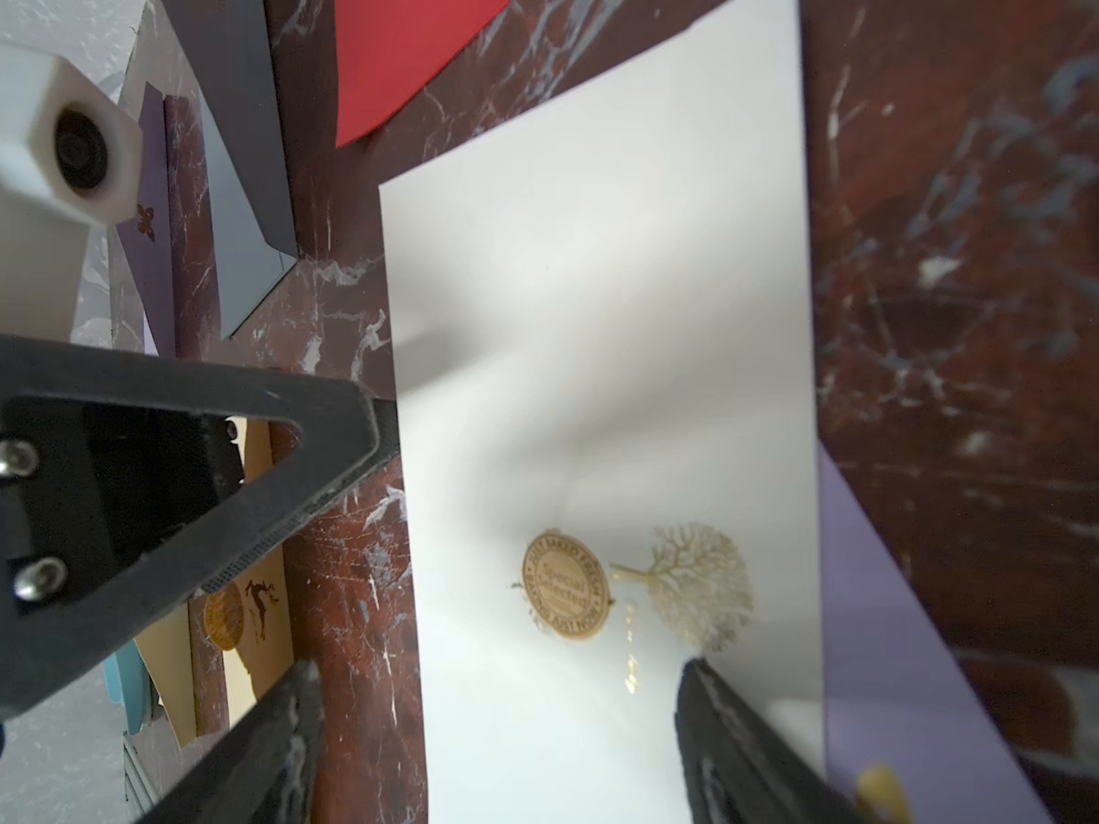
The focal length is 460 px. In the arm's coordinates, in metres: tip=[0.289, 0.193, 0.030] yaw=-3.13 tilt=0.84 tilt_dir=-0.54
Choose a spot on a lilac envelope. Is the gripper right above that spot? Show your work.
Lilac envelope: at (903, 713)
Spot straight below the gripper: (577, 627)
Error right in the image ~ 0.061 m
Error up in the image ~ 0.007 m (measured parallel to the ground, though from here the point appears below the landing spot)
Image right, in the arm's axes = (cos(yaw), sin(yaw)) = (cos(-3.13), sin(-3.13)) = (-1.000, -0.012)
Image up, in the arm's axes = (-sin(yaw), cos(yaw)) = (0.012, -1.000)
Move = error right * image right + error up * image up = 0.061 * (-1.000, -0.012) + 0.007 * (0.012, -1.000) = (-0.061, -0.008) m
New position = tip + move = (0.289, 0.193) + (-0.061, -0.008) = (0.228, 0.185) m
Distance to move = sqrt((-0.061)**2 + (-0.008)**2) = 0.062 m
Lined up (within 0.02 m)? 0.062 >= 0.02, so no
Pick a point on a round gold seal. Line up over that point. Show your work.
Round gold seal: at (564, 579)
Spot straight below the gripper: (577, 627)
Error right in the image ~ -0.004 m
Error up in the image ~ 0.010 m
Image right, in the arm's axes = (cos(yaw), sin(yaw)) = (cos(-3.13), sin(-3.13)) = (-1.000, -0.012)
Image up, in the arm's axes = (-sin(yaw), cos(yaw)) = (0.012, -1.000)
Move = error right * image right + error up * image up = -0.004 * (-1.000, -0.012) + 0.010 * (0.012, -1.000) = (0.004, -0.010) m
New position = tip + move = (0.289, 0.193) + (0.004, -0.010) = (0.293, 0.183) m
Distance to move = sqrt(0.004**2 + (-0.010)**2) = 0.011 m
Lined up before the move (within 0.02 m)? 0.011 < 0.02, so yes
